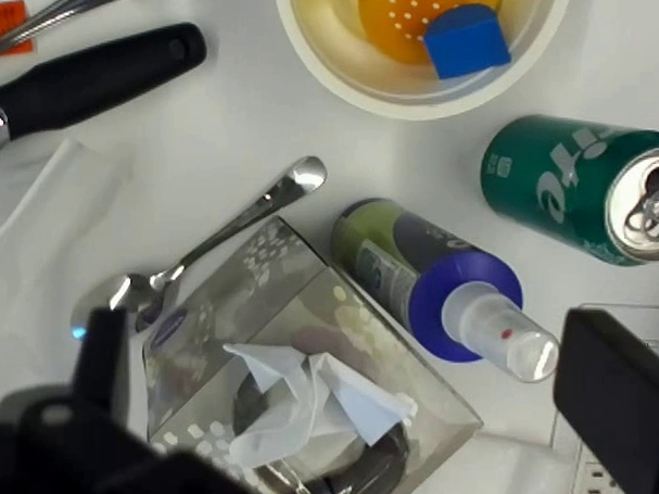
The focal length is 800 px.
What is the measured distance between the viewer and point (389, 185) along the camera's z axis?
1.617 ft

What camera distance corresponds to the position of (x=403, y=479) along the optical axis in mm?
383

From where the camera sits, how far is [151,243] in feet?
1.511

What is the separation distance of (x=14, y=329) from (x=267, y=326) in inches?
6.85

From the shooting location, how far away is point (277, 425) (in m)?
0.334

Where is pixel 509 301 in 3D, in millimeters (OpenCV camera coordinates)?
(72, 22, 342)

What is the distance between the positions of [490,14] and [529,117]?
9.2cm

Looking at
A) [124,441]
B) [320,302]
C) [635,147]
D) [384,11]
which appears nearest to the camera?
[124,441]

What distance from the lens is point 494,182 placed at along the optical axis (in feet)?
1.575

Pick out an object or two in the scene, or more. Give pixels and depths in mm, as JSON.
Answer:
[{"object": "white bowl", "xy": [332, 43], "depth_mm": 445}, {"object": "blue bottle", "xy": [436, 282], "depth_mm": 363}, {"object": "blue block", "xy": [467, 41], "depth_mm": 422}, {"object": "white tissue", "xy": [279, 423], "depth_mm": 333}, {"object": "Sprite can", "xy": [577, 185], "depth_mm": 404}]

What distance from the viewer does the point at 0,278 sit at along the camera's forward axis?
39.4 centimetres

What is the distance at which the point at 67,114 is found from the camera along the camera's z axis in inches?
16.13

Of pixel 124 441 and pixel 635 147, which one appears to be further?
pixel 635 147

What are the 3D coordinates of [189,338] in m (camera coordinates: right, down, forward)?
(-0.073, 0.048, 0.409)

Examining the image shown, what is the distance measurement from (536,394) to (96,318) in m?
0.450

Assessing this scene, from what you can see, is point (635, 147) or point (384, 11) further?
point (384, 11)

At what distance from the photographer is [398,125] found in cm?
48.5

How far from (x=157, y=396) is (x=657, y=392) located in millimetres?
283
